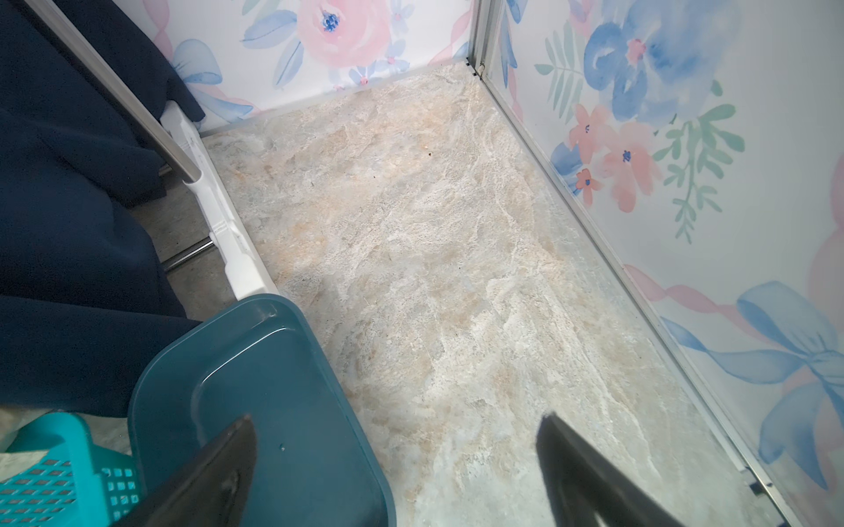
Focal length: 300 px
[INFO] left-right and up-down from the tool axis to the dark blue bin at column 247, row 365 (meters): left: 0.172, then down: 0.149
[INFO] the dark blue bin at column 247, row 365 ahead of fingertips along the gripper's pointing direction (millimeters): 179
